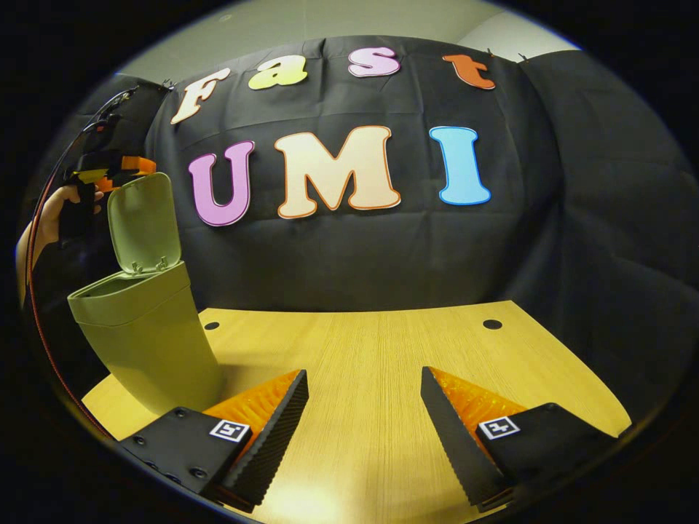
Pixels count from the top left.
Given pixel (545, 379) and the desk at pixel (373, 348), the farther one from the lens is the desk at pixel (373, 348).
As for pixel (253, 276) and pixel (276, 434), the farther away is pixel (253, 276).
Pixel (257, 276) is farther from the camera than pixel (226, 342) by 174 millimeters.
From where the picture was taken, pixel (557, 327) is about 607 millimeters away.
